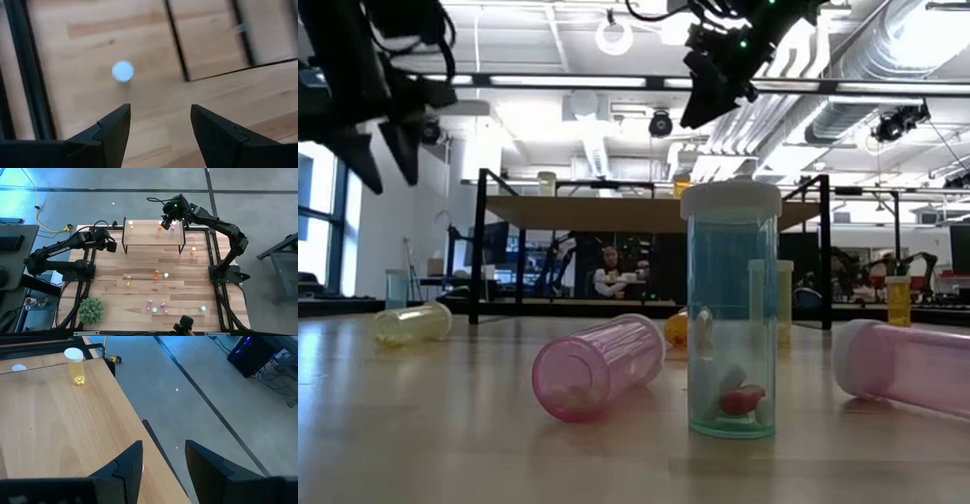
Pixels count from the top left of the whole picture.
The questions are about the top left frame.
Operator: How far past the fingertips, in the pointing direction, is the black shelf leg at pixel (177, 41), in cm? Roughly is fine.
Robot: 19 cm from the fingertips.
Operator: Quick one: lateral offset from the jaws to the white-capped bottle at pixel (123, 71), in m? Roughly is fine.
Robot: Probably 0.04 m left.
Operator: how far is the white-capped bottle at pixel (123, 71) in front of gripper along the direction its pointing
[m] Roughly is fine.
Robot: Around 0.09 m to go.
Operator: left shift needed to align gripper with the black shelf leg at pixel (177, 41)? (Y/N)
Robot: N
